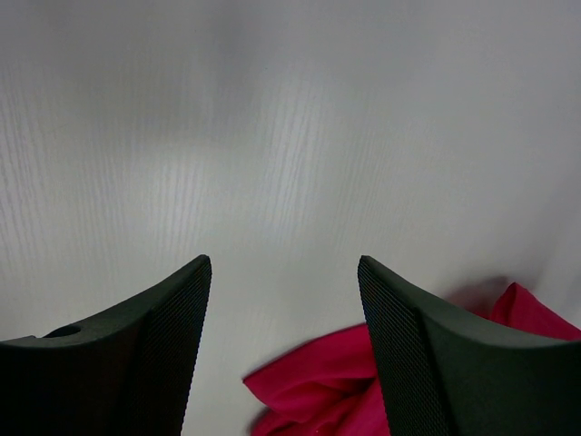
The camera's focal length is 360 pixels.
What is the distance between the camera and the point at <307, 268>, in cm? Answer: The camera is separated from the point at <307, 268> by 29 cm.
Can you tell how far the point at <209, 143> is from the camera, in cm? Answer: Along the camera's viewing axis, the point at <209, 143> is 22 cm out.
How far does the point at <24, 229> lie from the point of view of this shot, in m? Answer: The point at <24, 229> is at a depth of 0.20 m.
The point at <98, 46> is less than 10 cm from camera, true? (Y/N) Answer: N
